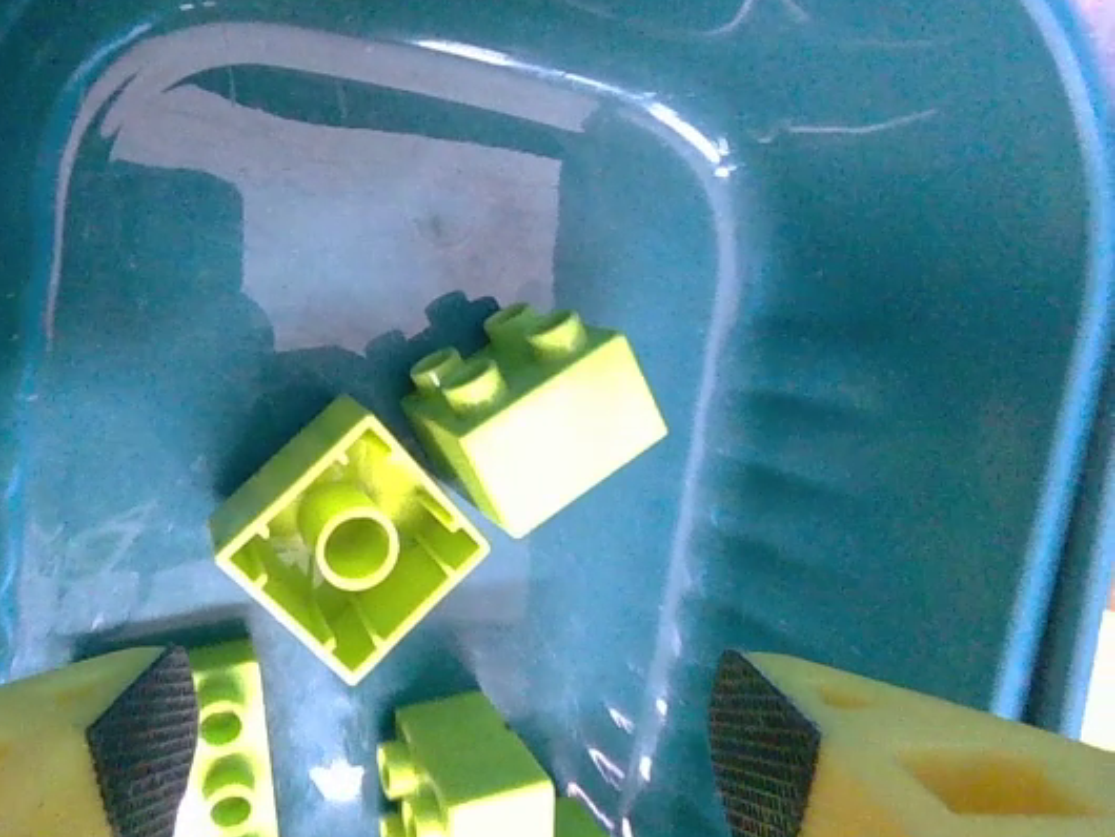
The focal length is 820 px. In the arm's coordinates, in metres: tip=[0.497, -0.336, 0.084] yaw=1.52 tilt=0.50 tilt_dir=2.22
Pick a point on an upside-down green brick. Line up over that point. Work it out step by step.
Upside-down green brick: at (348, 537)
Spot straight below the gripper: (354, 569)
Error right in the image: about 0.001 m
Error up in the image: about 0.002 m
Image right, in the arm's axes = (cos(yaw), sin(yaw)) = (cos(1.52), sin(1.52)) = (0.051, 0.999)
Image up, in the arm's axes = (-sin(yaw), cos(yaw)) = (-0.999, 0.051)
Move = error right * image right + error up * image up = 0.001 * (0.051, 0.999) + 0.002 * (-0.999, 0.051) = (-0.002, 0.001) m
New position = tip + move = (0.497, -0.336) + (-0.002, 0.001) = (0.495, -0.335) m
Distance to move = sqrt((-0.002)^2 + 0.001^2) = 0.002 m
Lined up before moving (within 0.02 m)? 0.002 < 0.02, so yes
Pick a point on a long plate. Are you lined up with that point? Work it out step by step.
Long plate: at (221, 793)
Spot straight below the gripper: (354, 569)
Error right in the image: about -0.021 m
Error up in the image: about -0.041 m
Image right, in the arm's axes = (cos(yaw), sin(yaw)) = (cos(1.52), sin(1.52)) = (0.051, 0.999)
Image up, in the arm's axes = (-sin(yaw), cos(yaw)) = (-0.999, 0.051)
Move = error right * image right + error up * image up = -0.021 * (0.051, 0.999) + (-0.041) * (-0.999, 0.051) = (0.040, -0.023) m
New position = tip + move = (0.497, -0.336) + (0.040, -0.023) = (0.537, -0.359) m
Distance to move = sqrt(0.040^2 + (-0.023)^2) = 0.046 m
Lined up (within 0.02 m)? 0.046 >= 0.02, so no
